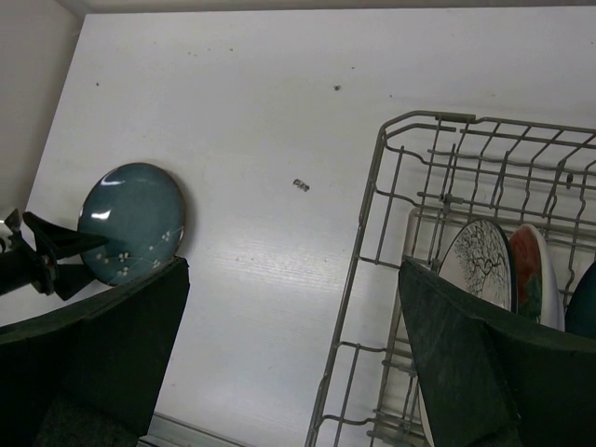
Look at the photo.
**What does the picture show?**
A gripper's dark jaws are above a white surface with a wire dish rack holding plates, and another gripper is by a round teal plate on the left.

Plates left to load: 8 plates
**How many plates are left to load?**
There are 8 plates left to load.

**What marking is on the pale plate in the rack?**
Dark, branching lines

**Am I right that the point at <437, 184> is closer to the camera than the point at <405, 271>, or not? Answer yes or no.**
No.

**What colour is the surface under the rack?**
The surface is white.

**In this picture, how far from the camera is the point near <477, 262> in cm?**
35.5 cm.

